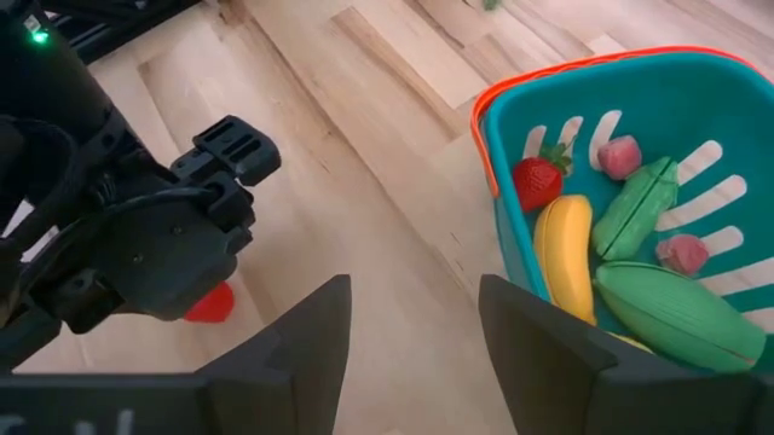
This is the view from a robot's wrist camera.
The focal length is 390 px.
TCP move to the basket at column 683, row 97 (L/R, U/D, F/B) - 18.1 centimeters right, 4.2 centimeters up and 16.5 centimeters forward
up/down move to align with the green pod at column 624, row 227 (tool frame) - 4.3 centimeters down
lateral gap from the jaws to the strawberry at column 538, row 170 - 9.9 centimeters right
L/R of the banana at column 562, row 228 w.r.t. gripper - right
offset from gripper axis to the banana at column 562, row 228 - 11.0 centimeters right and 4.3 centimeters down
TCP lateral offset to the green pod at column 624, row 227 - 15.4 centimeters right
